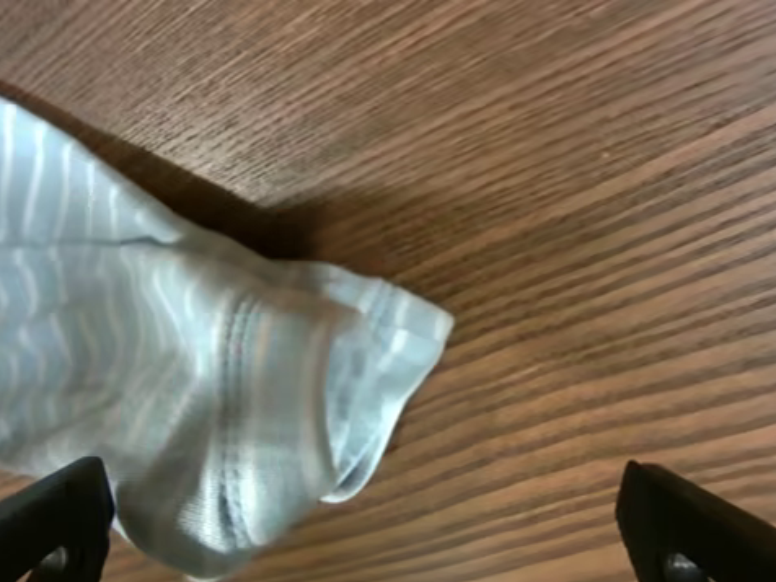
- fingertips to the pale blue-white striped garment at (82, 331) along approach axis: 7 cm.
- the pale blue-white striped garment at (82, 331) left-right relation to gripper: Left.
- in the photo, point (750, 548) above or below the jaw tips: Below.
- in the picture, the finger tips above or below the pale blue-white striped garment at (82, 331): Below.
